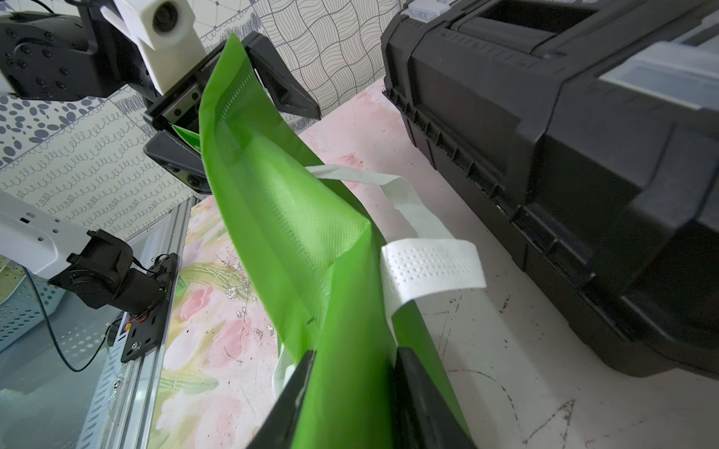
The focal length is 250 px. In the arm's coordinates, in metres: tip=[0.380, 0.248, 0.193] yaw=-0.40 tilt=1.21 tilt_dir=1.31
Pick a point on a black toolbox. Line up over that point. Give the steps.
Black toolbox: pixel (580, 162)
Spot straight below the gripper: (426, 418)
Gap right in the picture ≈ 0.115 m
Gap up in the picture ≈ 0.081 m
Picture right, in the arm's axes = (cos(yaw), sin(yaw)) = (cos(-0.40), sin(-0.40)) = (0.921, -0.389)
Picture up, in the arm's axes = (-sin(yaw), cos(yaw)) = (0.389, 0.921)
Move = gap right × picture right + gap up × picture up = 0.115 × (0.921, -0.389) + 0.081 × (0.389, 0.921) = (0.137, 0.030) m
Target = tip + move = (0.380, 0.248) + (0.137, 0.030) = (0.517, 0.278) m
Length of the move = √(0.137² + 0.030²) = 0.140 m
Lined up before the move (within 0.02 m)? 0.140 ≥ 0.02, so no
